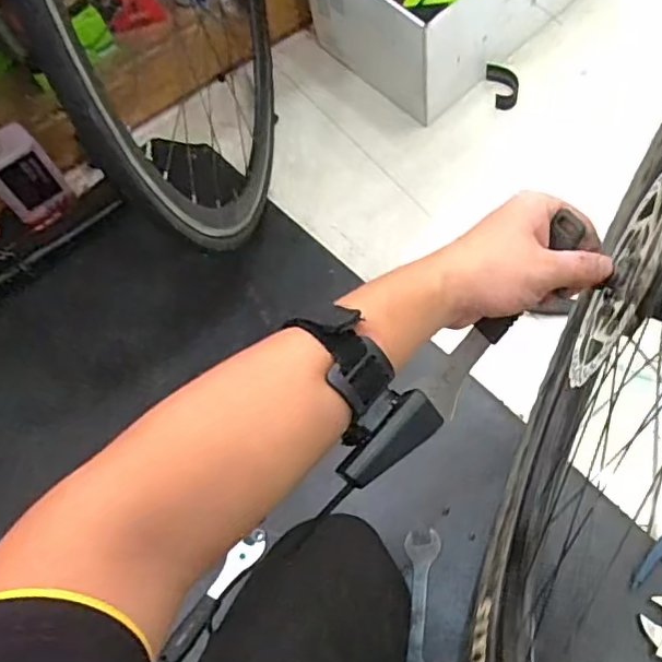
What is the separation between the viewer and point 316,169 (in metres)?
1.139

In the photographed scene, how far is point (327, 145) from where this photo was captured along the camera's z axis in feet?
3.811

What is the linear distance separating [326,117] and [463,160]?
0.263m

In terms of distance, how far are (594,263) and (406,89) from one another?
2.615 ft

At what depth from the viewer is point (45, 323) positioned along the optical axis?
1107 mm

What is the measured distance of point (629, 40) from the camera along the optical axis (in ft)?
3.794

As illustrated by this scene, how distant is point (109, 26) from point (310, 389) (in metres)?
1.068

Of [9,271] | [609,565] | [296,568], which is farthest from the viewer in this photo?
[9,271]

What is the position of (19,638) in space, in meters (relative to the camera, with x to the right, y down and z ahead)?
(-0.100, 0.103, 0.209)

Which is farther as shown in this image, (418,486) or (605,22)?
(605,22)

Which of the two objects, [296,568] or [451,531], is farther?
[451,531]

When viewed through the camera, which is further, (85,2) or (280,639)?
(85,2)

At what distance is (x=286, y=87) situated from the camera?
48.36 inches

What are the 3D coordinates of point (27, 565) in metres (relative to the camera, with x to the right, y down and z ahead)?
(-0.111, 0.092, 0.246)

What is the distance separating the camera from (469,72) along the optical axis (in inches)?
45.23

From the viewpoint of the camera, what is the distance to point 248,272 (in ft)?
3.422

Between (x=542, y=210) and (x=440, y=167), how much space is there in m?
0.702

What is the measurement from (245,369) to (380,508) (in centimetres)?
54.5

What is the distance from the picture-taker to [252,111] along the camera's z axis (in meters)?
1.158

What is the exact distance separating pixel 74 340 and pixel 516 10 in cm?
91.1

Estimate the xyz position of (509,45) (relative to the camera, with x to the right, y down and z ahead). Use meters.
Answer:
(0.334, -0.485, 1.167)

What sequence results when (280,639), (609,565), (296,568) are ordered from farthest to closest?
(609,565), (296,568), (280,639)

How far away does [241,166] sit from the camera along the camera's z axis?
109.8cm
